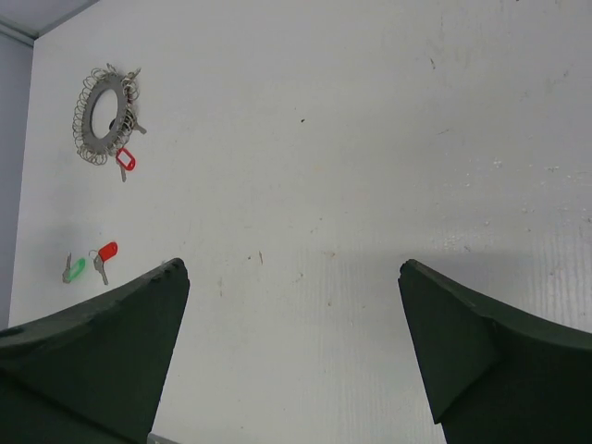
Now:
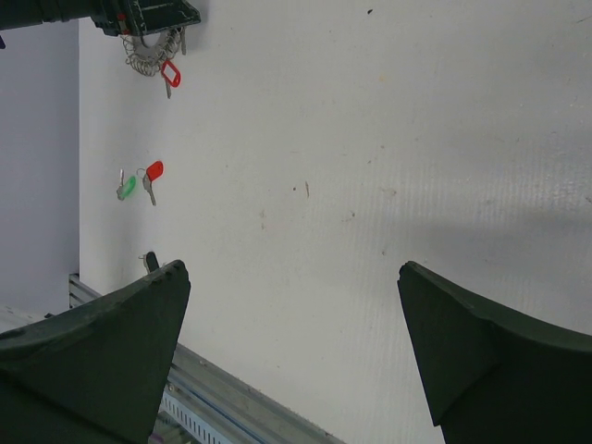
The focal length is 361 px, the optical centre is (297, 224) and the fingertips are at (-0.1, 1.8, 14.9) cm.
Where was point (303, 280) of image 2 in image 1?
[262, 337]
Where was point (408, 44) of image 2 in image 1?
[334, 144]
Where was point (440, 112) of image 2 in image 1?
[362, 191]
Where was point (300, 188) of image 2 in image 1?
[254, 257]
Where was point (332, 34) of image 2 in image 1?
[274, 135]
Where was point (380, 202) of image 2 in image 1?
[323, 262]
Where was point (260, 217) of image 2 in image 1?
[218, 286]
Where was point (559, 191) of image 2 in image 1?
[447, 243]
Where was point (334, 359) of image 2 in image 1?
[295, 408]
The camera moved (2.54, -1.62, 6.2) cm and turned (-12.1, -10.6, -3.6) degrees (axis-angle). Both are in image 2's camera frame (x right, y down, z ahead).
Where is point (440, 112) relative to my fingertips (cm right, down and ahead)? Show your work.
In image 1: (362, 191)
Lens distortion: small
Without the rotation = (362, 191) rotated by (12.1, 10.6, 3.6) degrees = (444, 114)
Shift in x = 444 - 440 = 4 px, too small to triangulate
Estimated depth ~ 26.4 cm
Right of the camera ~ 10.6 cm
Down from the camera ~ -8.3 cm
From the fingertips = (right, down, depth) - fingertips = (10.6, -8.3, 26.4) - (-0.1, 1.8, 14.9) = (10.7, -10.1, 11.5) cm
Between the fingers? no
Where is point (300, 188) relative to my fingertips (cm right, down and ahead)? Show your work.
In image 1: (254, 257)
Lens distortion: small
Without the rotation = (254, 257) rotated by (12.1, 10.6, 3.6) degrees = (322, 180)
Shift in x = 322 - 300 = 22 px
Pixels from centre = 322 - 297 = 25 px
Depth = (focal length * move right - pixels from centre * move ahead) / shift = (361 * 2.54 - 25 * 6.2) / 22 = (916.94 - 155) / 22 = 761.94 / 22 = 34.6 cm
Right of the camera = (x - centre x) * depth / focal length = (300 - 297) * 34.6 / 361 = 0.3 cm
Down from the camera = (y - centre y) * depth / focal length = (188 - 224) * 34.6 / 361 = -3.5 cm
From the fingertips = (right, down, depth) - fingertips = (0.3, -3.5, 34.6) - (-0.1, 1.8, 14.9) = (0.4, -5.3, 19.7) cm
Between the fingers? no
